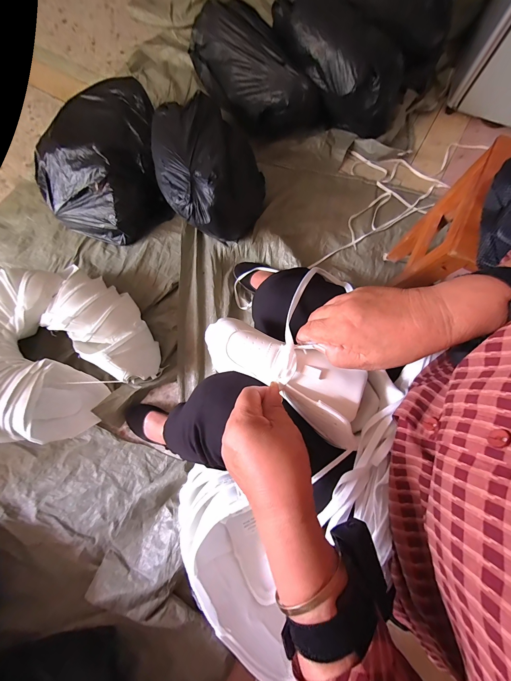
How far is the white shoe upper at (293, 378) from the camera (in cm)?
32.2
